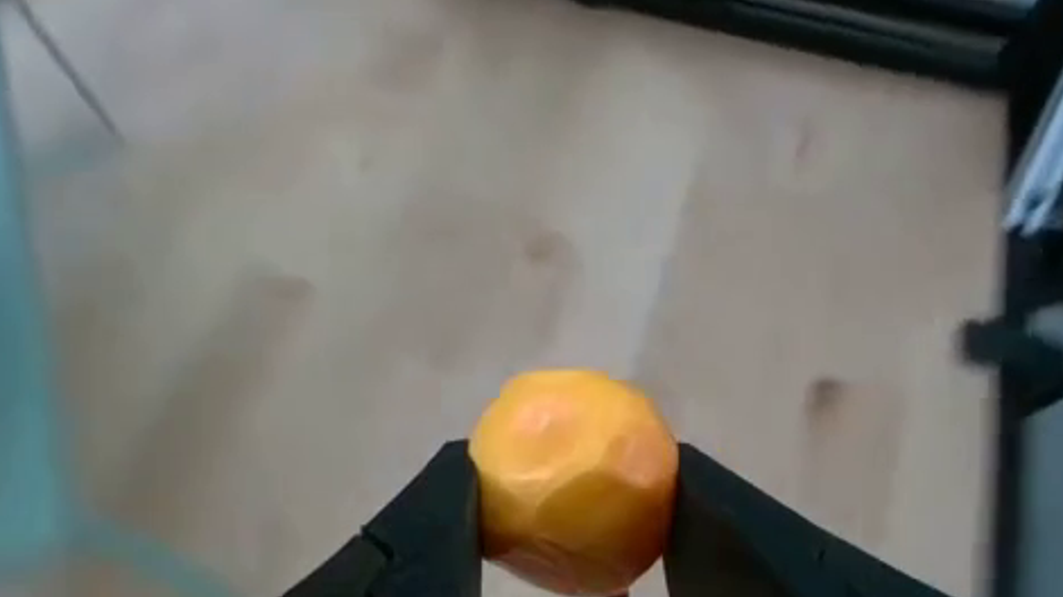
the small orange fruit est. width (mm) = 28
